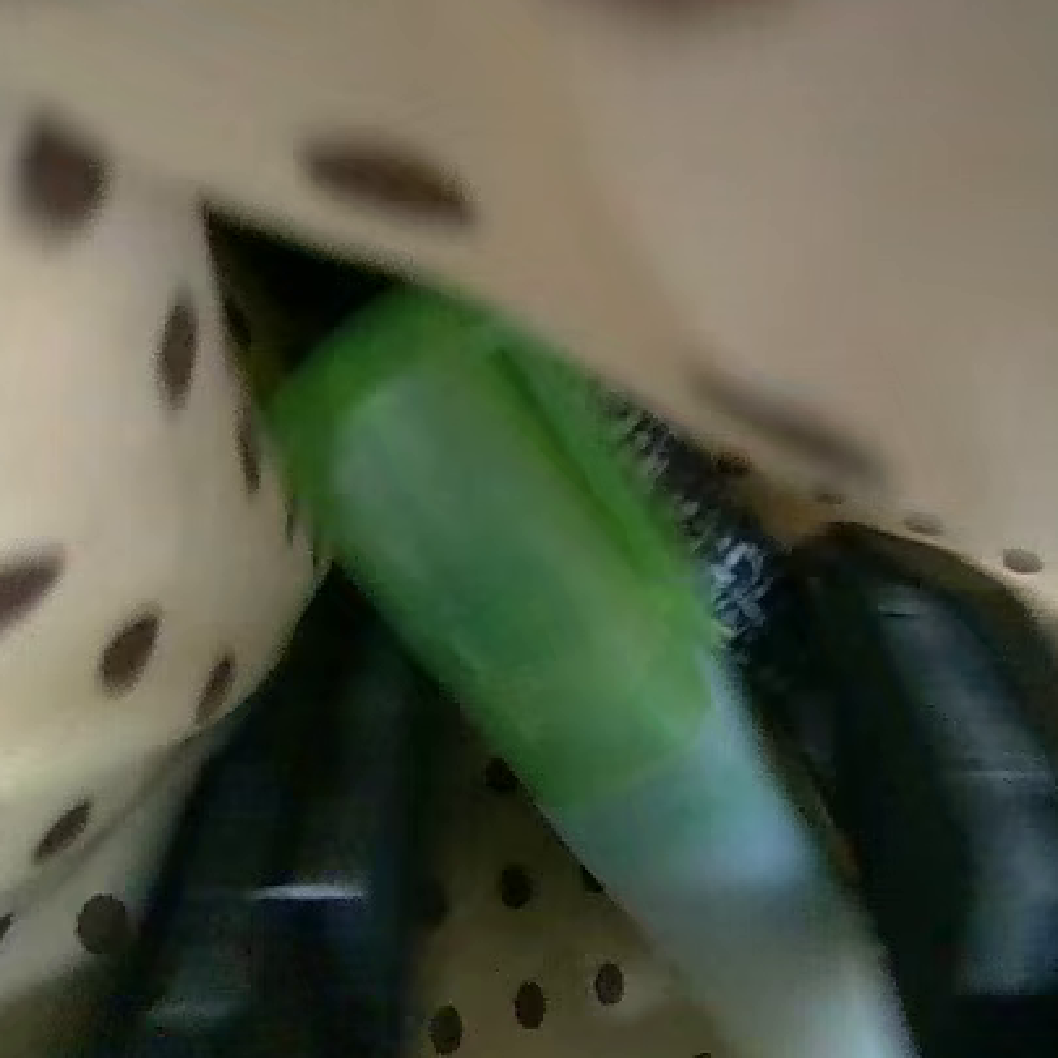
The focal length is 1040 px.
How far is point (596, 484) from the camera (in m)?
0.07
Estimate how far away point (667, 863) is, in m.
0.08
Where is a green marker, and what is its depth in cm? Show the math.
Location: (515, 586)
Edges: (523, 784), (724, 626)
Size in pixels = sqrt((724 - 523)^2 + (784 - 626)^2) = 256 px
Actual size ≈ 1.9 cm
Depth = focal length * actual size / size in pixels = 1040 * 1.9 / 256 = 7.7 cm
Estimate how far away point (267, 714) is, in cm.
6.9
